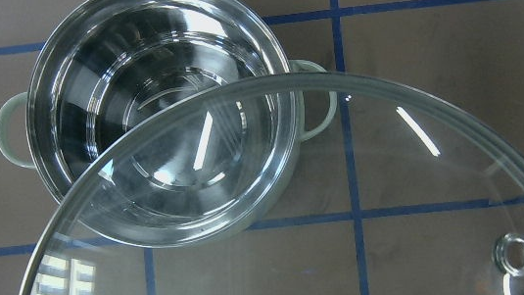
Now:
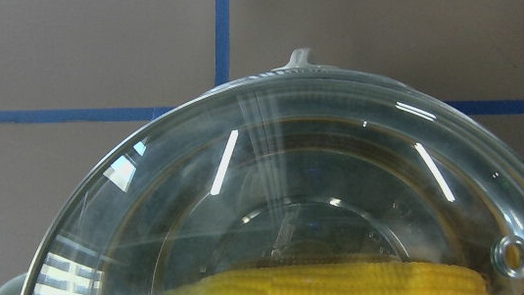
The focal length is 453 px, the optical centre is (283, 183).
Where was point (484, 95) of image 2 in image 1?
[288, 11]
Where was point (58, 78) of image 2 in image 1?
[29, 24]
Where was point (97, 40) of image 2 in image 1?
out of view
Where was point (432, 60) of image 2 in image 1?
out of view
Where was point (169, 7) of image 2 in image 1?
out of view
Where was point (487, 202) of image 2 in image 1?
[249, 39]
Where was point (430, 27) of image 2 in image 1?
out of view
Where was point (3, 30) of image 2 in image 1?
out of view
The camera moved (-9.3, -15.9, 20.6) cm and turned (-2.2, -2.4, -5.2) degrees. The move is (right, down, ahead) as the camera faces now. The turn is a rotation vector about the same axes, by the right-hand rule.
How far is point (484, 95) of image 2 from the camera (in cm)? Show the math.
Match in image 1: (288, 11)
Lens distortion: small
With the camera's turn undone = (288, 11) rotated by (2.2, 2.4, 5.2) degrees = (324, -8)
Disparity in x = 324 − 484 = -160 px
Pixels from centre = 324 − 283 = 41 px
Depth = (focal length × move right − pixels from centre × move ahead) / disparity = (453 × (-9.3) − 41 × 20.6) / (-160) = (-4212.9 − 844.6) / (-160) = -5057.5 / (-160) = 31.6 cm
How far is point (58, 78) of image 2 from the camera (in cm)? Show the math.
Match in image 1: (29, 24)
Lens distortion: small
With the camera's turn undone = (29, 24) rotated by (2.2, 2.4, 5.2) degrees = (66, -14)
Disparity in y = -14 − 78 = -92 px
Pixels from centre = -14 − 183 = -197 px
Depth = (focal length × move down − pixels from centre × move ahead) / disparity = (453 × (-15.9) − (-197) × 20.6) / (-92) = (-7202.7 − (-4058.2)) / (-92) = -3144.5 / (-92) = 34.2 cm
